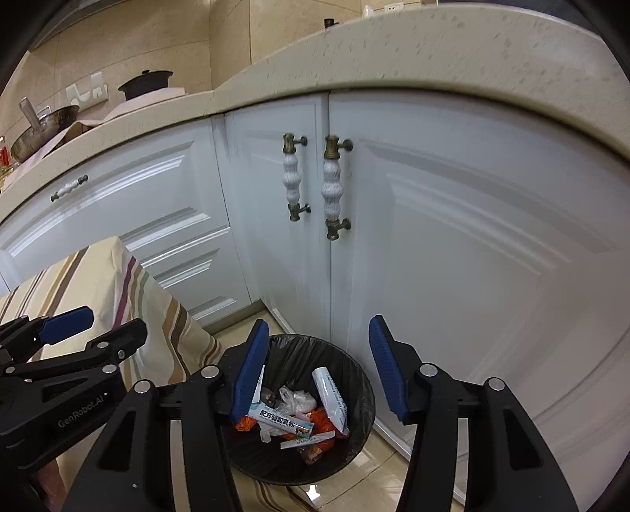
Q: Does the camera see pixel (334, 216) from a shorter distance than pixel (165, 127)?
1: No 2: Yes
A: 2
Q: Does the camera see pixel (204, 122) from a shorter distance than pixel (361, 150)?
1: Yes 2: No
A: 2
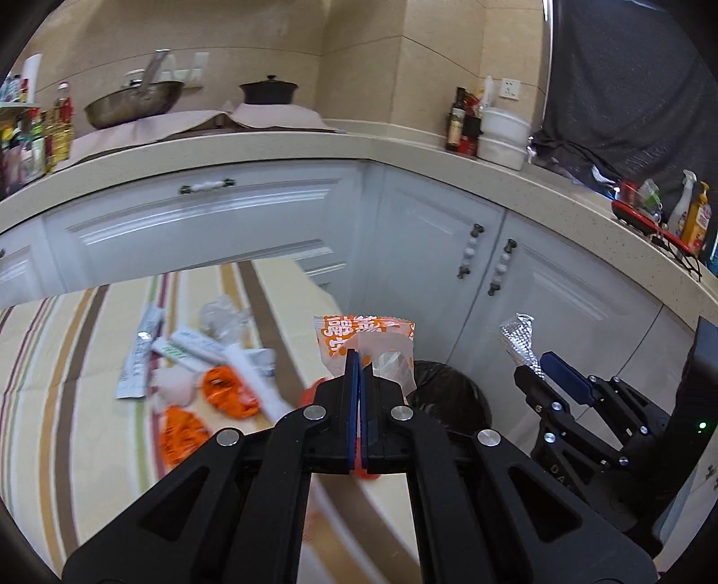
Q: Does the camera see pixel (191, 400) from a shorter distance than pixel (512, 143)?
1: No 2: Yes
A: 2
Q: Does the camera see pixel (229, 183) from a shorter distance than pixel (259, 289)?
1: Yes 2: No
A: 2
